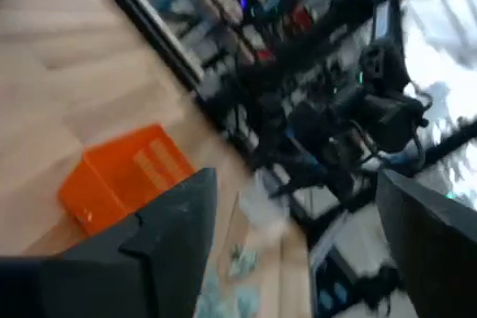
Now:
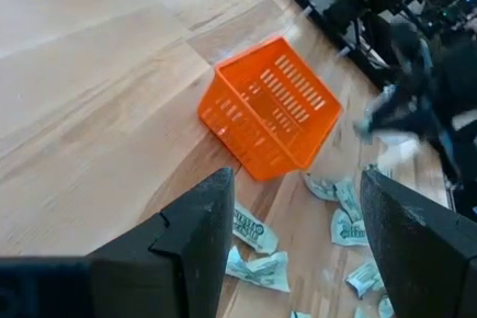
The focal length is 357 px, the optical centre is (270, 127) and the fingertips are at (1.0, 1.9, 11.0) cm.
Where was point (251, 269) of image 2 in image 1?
out of view
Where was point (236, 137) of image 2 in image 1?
[96, 220]
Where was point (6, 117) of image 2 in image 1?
out of view
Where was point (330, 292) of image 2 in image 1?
out of view
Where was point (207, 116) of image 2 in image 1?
[68, 198]
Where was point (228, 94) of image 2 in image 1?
[92, 178]
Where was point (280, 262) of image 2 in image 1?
out of view
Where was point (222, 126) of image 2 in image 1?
[83, 208]
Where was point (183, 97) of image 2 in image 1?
[44, 177]
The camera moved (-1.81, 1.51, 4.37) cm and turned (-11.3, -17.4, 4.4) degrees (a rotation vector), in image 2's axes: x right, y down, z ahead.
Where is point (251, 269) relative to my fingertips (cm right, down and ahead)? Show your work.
In image 1: out of view, so can't triangulate
Depth ≈ 26.5 cm
Right of the camera ≈ -1.4 cm
Down from the camera ≈ 10.7 cm
From the fingertips = (right, down, depth) - fingertips = (-1.4, 10.7, 26.5) - (1.0, 1.9, 11.0) = (-2.4, 8.8, 15.5) cm
Is that point where the fingertips would close? no
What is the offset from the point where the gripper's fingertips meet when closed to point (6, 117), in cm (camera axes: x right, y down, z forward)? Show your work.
In image 1: out of view, so can't triangulate
Depth ≈ 21.5 cm
Right of the camera ≈ -16.2 cm
Down from the camera ≈ -0.6 cm
From the fingertips = (right, down, depth) - fingertips = (-16.2, -0.6, 21.5) - (1.0, 1.9, 11.0) = (-17.2, -2.5, 10.5) cm
Is that point where the fingertips would close? no
